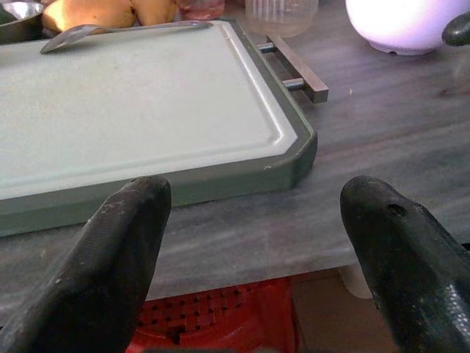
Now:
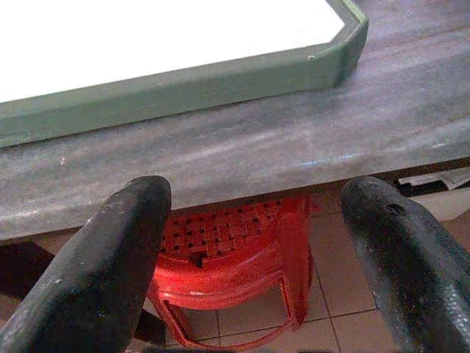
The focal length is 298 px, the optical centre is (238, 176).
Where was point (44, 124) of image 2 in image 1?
[30, 219]
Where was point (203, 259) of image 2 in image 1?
[181, 335]
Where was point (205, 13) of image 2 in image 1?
[183, 122]
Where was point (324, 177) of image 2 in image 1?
[279, 274]
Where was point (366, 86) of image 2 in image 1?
[318, 188]
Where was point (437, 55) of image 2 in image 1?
[378, 161]
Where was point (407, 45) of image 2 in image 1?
[355, 151]
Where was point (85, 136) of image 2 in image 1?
[67, 229]
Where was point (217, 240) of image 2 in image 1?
[197, 313]
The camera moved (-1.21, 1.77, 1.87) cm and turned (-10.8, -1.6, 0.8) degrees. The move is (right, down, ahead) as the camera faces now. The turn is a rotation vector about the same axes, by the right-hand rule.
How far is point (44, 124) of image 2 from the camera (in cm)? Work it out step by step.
Match in image 1: (30, 219)
Lens distortion: small
Without the rotation = (30, 219) rotated by (10.8, 1.6, -0.8) degrees = (44, 165)
Parallax in y = 165 − 124 = 41 px
Pixels from centre = 165 − 176 = -11 px
Depth = (focal length × move down − pixels from centre × move ahead) ÷ parallax = (298 × 1.77 − (-11) × 1.87) ÷ 41 = (527.46 − (-20.57)) ÷ 41 = 548.03 ÷ 41 = 13.4 cm
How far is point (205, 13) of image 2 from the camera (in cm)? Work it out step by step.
Match in image 1: (183, 122)
Lens distortion: small
Without the rotation = (183, 122) rotated by (10.8, 1.6, -0.8) degrees = (188, 62)
Parallax in y = 62 − 13 = 49 px
Pixels from centre = 62 − 176 = -114 px
Depth = (focal length × move down − pixels from centre × move ahead) ÷ parallax = (298 × 1.77 − (-114) × 1.87) ÷ 49 = (527.46 − (-213.18)) ÷ 49 = 740.64 ÷ 49 = 15.1 cm
